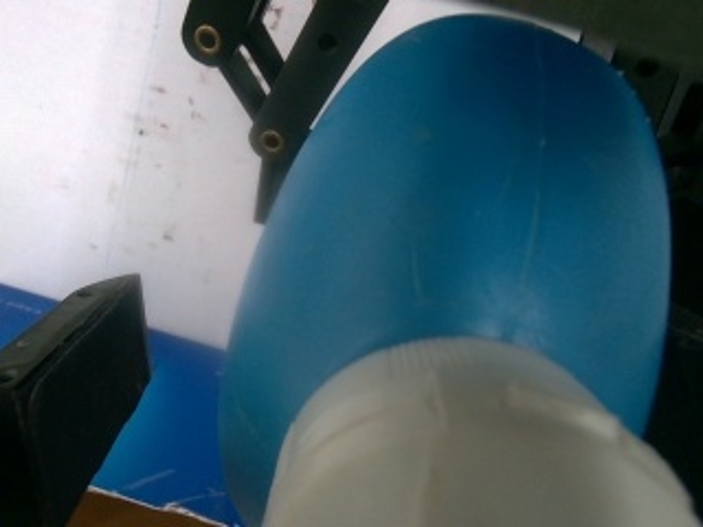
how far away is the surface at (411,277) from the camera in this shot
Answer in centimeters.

6.4

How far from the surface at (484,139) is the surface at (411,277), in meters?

0.023

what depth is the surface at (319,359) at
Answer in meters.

0.067

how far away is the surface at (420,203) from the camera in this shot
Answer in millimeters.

67

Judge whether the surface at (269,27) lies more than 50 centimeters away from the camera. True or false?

False

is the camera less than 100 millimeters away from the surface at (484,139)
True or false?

True

